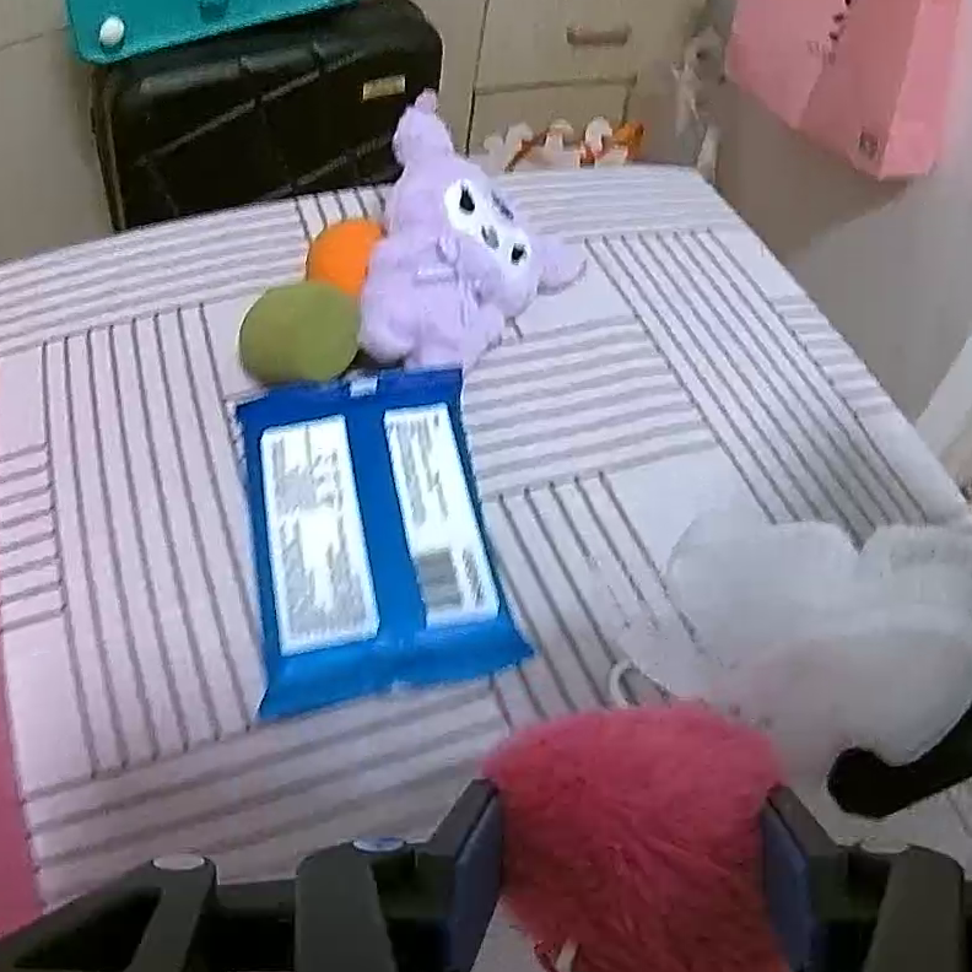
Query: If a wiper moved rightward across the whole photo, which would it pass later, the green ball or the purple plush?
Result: the purple plush
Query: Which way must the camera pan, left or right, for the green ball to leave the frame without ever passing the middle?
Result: right
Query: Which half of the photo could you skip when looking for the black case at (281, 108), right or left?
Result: right
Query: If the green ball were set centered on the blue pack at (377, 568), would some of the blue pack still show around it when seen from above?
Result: yes
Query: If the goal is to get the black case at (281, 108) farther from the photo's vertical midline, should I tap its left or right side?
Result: right
